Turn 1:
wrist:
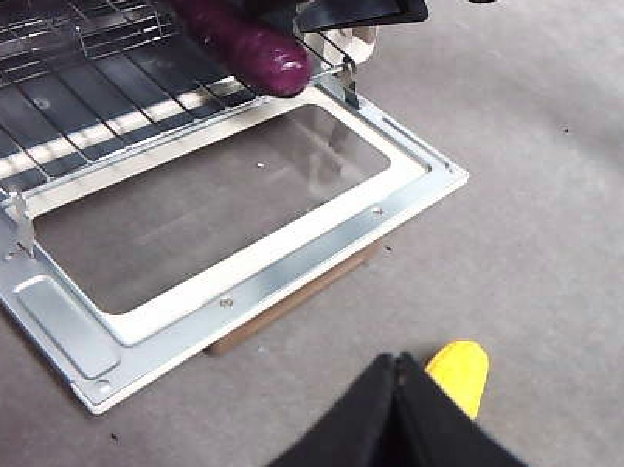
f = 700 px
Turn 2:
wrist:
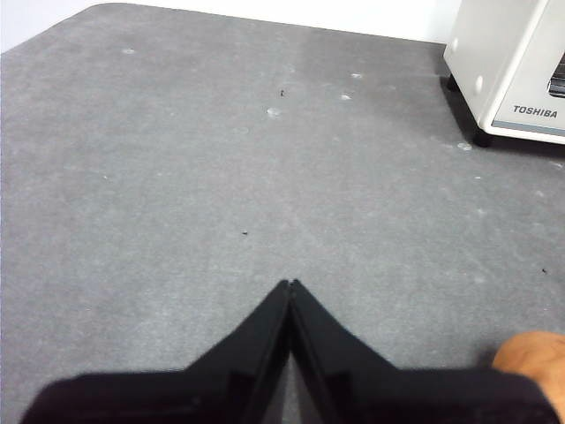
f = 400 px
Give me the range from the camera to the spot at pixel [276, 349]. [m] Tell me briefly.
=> The camera is 0.094 metres from the spot at pixel [276, 349].
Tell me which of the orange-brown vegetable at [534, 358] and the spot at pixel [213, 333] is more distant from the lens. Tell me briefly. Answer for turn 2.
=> Farther: the spot at pixel [213, 333]
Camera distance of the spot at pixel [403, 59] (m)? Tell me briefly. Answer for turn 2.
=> Its depth is about 0.606 metres.
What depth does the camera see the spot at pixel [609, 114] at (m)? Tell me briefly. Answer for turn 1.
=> It's about 0.658 metres away.
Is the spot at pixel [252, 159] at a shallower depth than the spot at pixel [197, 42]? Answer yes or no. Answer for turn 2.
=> Yes
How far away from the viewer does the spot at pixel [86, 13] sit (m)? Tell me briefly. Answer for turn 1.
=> That's 0.599 metres.
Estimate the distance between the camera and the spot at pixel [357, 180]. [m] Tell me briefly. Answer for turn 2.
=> Roughly 0.358 metres.
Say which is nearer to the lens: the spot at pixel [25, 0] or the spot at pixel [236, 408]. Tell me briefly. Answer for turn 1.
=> The spot at pixel [236, 408] is in front.
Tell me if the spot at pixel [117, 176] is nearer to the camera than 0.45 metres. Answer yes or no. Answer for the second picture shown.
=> Yes
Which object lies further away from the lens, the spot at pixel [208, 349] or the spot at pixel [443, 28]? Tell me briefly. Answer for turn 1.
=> The spot at pixel [443, 28].
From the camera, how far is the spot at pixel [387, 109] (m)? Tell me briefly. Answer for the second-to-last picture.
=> It's roughly 0.607 metres from the lens.
